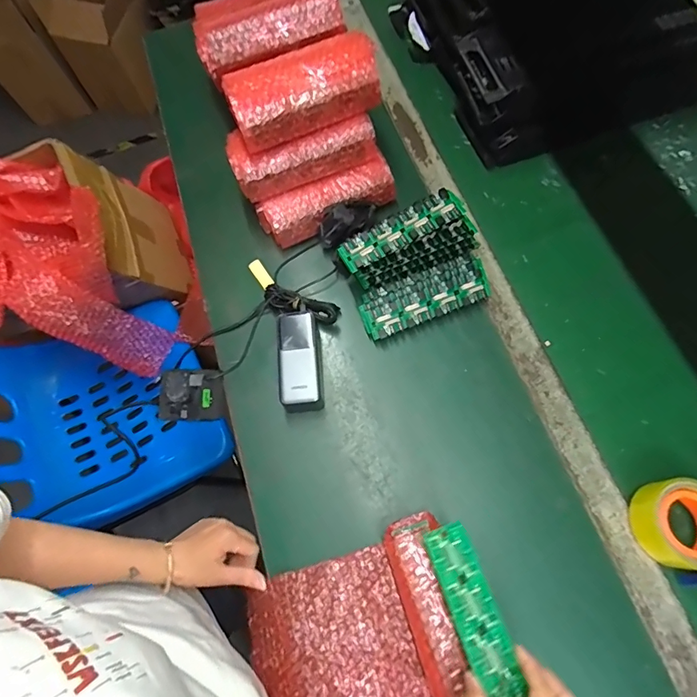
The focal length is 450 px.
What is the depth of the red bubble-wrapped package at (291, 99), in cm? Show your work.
Edges: (233, 116), (376, 63)
Actual size ≈ 21.1 cm
Size in pixels = sqrt((376 - 233)^2 + (116 - 63)^2) = 153 px
Distance from the camera = focal length * actual size / size in pixels = 450 * 21.1 / 153 = 62.1 cm
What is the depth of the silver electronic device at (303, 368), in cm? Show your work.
Edges: (296, 313), (301, 411)
Actual size ≈ 13.4 cm
Size in pixels = sqrt((301 - 296)^2 + (411 - 313)^2) = 98 px
Distance from the camera = focal length * actual size / size in pixels = 450 * 13.4 / 98 = 61.5 cm
